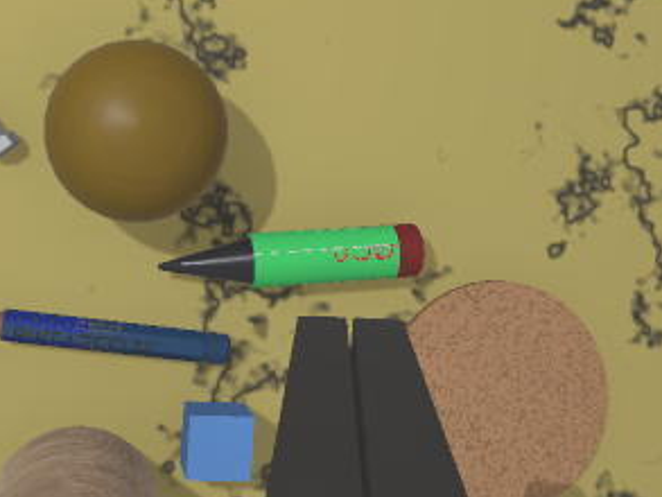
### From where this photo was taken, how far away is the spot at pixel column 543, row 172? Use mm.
roughly 357 mm

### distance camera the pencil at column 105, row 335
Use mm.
roughly 312 mm

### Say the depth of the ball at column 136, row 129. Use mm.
roughly 265 mm

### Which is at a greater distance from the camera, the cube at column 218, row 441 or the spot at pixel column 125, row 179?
the cube at column 218, row 441

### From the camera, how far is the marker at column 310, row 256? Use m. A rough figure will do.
roughly 0.32 m

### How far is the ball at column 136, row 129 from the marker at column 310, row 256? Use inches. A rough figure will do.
roughly 3 in

